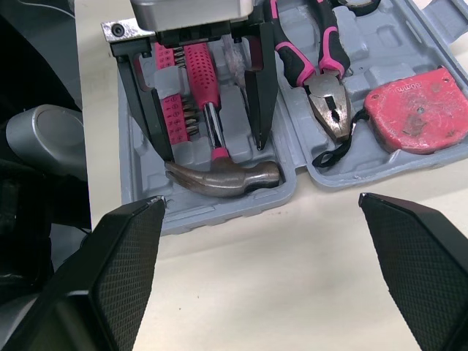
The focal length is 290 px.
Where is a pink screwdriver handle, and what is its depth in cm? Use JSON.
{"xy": [200, 71], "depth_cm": 23.1}
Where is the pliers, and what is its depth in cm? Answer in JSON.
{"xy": [329, 100], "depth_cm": 20.6}
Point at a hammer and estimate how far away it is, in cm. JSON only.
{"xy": [227, 179], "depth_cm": 19.3}
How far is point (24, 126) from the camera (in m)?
0.319
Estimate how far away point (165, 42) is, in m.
0.155
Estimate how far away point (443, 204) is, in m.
0.174
